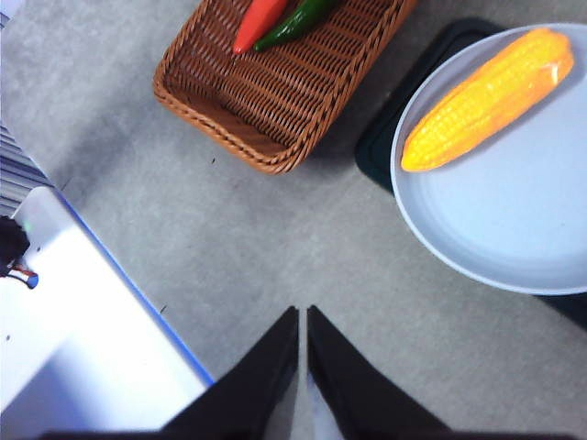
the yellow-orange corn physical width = 4.4 cm
